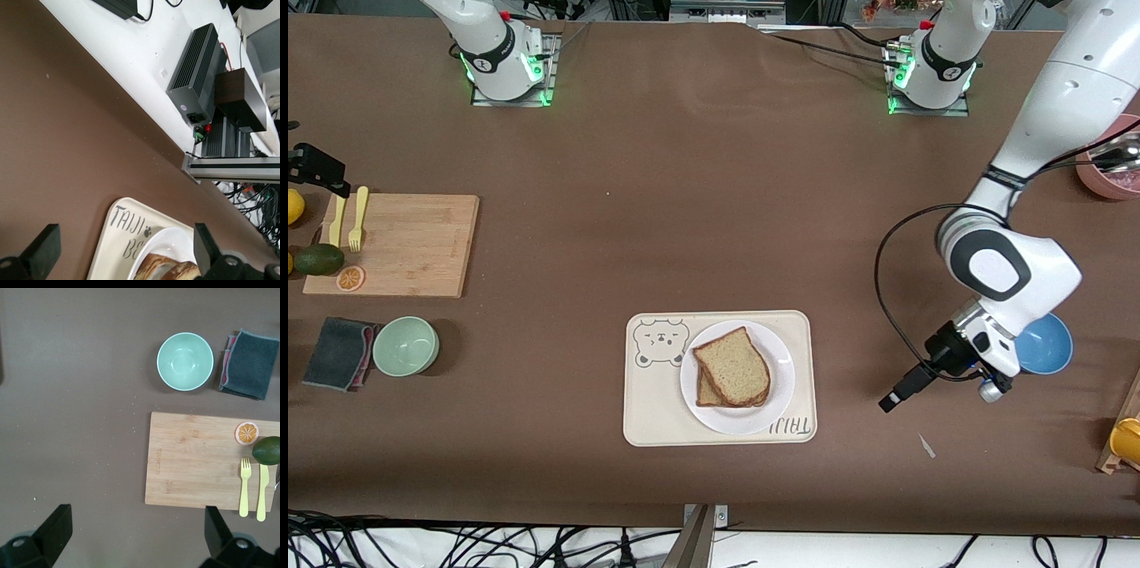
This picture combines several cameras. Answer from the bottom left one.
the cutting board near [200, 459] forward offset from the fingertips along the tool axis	15.3 inches
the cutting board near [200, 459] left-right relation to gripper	right
